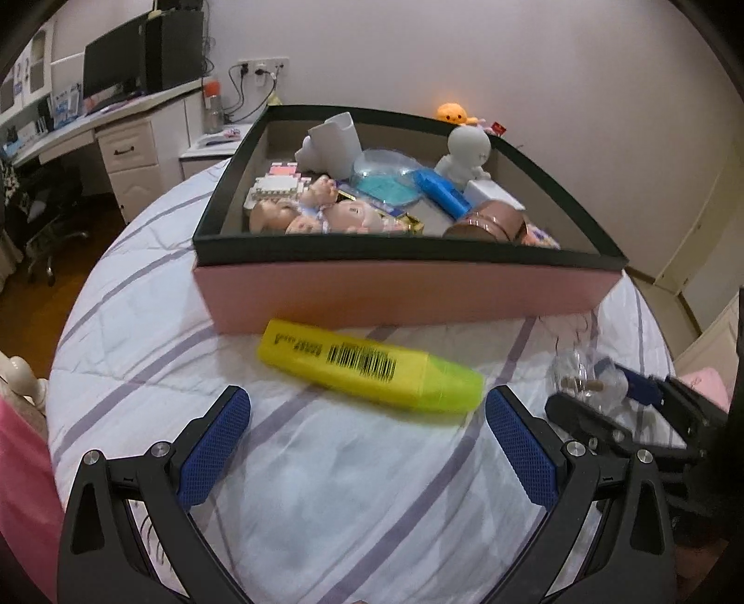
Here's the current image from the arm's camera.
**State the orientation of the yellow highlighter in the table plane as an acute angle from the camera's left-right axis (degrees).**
12

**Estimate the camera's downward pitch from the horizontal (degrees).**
49

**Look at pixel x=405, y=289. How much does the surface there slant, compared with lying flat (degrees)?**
90

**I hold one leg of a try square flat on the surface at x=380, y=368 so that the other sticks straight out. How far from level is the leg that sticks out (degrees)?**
79

